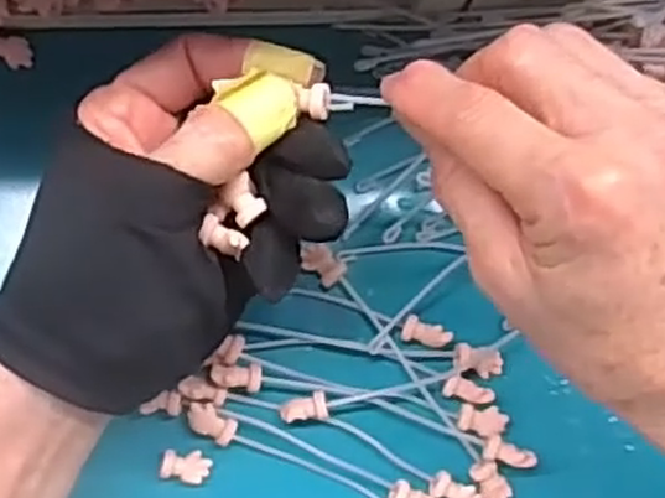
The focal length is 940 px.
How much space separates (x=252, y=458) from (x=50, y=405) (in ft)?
0.330

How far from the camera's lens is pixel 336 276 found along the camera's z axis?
370 mm

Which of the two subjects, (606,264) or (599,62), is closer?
(606,264)

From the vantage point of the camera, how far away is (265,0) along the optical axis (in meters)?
0.377

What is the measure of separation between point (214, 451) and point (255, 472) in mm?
18

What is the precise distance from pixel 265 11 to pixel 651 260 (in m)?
0.194

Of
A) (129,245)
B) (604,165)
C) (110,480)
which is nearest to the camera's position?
(604,165)

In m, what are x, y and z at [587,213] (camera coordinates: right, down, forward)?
(0.064, -0.009, 0.240)

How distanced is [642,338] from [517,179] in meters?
0.057

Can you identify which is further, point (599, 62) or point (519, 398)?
point (519, 398)

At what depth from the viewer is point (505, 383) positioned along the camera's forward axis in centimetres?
37.3

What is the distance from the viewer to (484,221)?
276mm

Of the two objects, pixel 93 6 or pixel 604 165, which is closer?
pixel 604 165

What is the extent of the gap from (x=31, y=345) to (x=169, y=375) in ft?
0.136

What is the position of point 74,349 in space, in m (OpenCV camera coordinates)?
(-0.075, 0.029, 0.271)

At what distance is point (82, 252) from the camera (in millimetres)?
269

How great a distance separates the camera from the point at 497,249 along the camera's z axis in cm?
27.4

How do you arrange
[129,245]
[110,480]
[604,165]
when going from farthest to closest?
[110,480] → [129,245] → [604,165]

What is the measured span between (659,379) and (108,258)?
160 millimetres

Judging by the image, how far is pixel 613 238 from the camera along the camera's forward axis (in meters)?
0.244

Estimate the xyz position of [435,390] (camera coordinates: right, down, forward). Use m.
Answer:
(0.040, 0.055, 0.366)

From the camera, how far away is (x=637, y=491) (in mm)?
357

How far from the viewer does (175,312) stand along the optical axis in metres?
0.278
